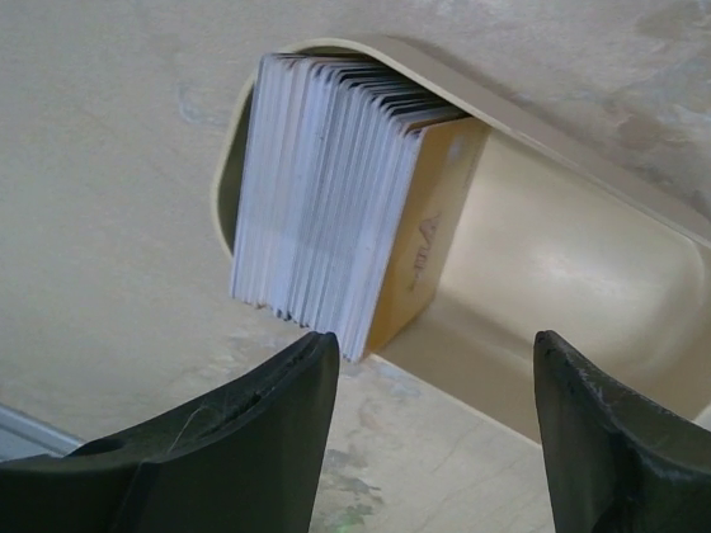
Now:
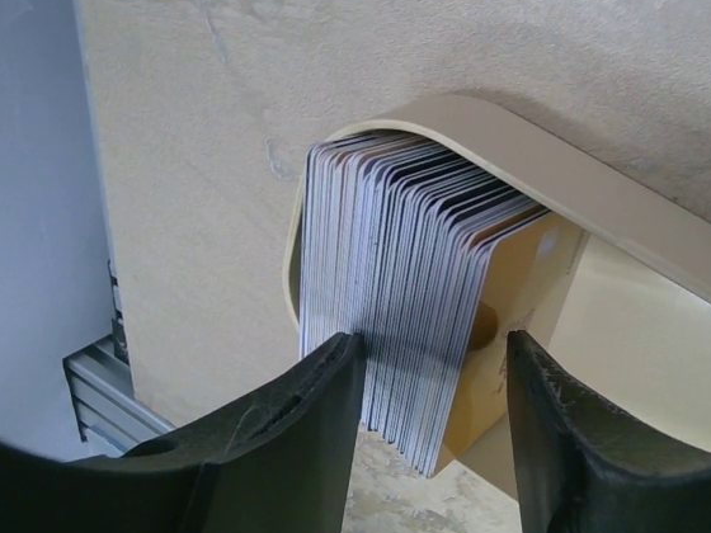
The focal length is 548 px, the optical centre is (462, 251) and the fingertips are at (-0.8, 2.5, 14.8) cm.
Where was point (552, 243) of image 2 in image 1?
[458, 150]
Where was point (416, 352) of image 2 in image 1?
[352, 237]
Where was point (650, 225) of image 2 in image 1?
[533, 130]
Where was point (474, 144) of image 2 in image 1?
[401, 58]
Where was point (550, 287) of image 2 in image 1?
[454, 194]
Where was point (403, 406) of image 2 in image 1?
[336, 292]
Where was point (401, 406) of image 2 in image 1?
[335, 292]
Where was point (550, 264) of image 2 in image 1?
[454, 173]
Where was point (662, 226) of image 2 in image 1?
[541, 133]
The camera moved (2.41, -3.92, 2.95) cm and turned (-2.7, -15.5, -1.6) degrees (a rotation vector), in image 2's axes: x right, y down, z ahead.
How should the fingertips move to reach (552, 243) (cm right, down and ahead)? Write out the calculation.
Same point in image 1: (458, 150)
Lens distortion: small
Without the rotation = (458, 150) rotated by (2.7, 15.5, 1.6) degrees = (614, 121)
Parallax in y = 121 - 243 = -122 px
Pixels from centre = 121 - 251 = -130 px
Depth = (focal length * move down - pixels from centre * move ahead) / parallax = (548 * (-3.92) - (-130) * 2.95) / (-122) = (-2148.16 - (-383.5)) / (-122) = -1764.66 / (-122) = 14.5 cm
Right of the camera = (x - centre x) * depth / focal length = (552 - 462) * 14.5 / 548 = 2.4 cm
Down from the camera = (y - centre y) * depth / focal length = (243 - 251) * 14.5 / 548 = -0.2 cm
From the fingertips = (right, down, depth) - fingertips = (2.4, -0.2, 14.5) - (-0.8, 2.5, 14.8) = (3.2, -2.7, -0.3) cm
Between the fingers? no
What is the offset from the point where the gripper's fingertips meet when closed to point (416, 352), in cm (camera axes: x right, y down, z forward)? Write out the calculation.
Same point in image 1: (352, 237)
Lens distortion: small
Without the rotation = (352, 237) rotated by (2.7, 15.5, 1.6) degrees = (502, 210)
Parallax in y = 210 - 352 = -142 px
Pixels from centre = 210 - 251 = -41 px
Depth = (focal length * move down - pixels from centre * move ahead) / parallax = (548 * (-3.92) - (-41) * 2.95) / (-142) = (-2148.16 - (-120.95)) / (-142) = -2027.21 / (-142) = 14.3 cm
Right of the camera = (x - centre x) * depth / focal length = (416 - 462) * 14.3 / 548 = -1.2 cm
Down from the camera = (y - centre y) * depth / focal length = (352 - 251) * 14.3 / 548 = 2.6 cm
From the fingertips = (right, down, depth) - fingertips = (-1.2, 2.6, 14.3) - (-0.8, 2.5, 14.8) = (-0.4, 0.1, -0.5) cm
Between the fingers? yes
